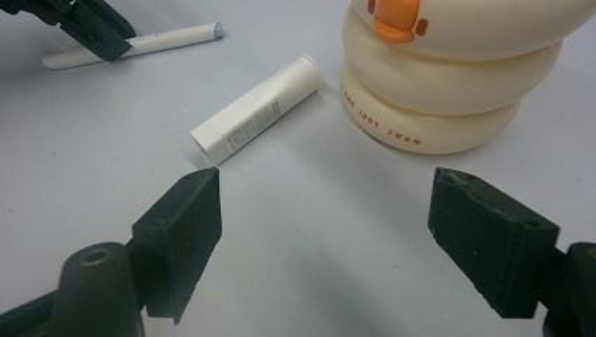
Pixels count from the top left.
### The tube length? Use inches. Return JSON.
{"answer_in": 3}

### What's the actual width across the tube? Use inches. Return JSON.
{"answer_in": 1}

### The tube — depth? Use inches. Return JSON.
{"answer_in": 7}

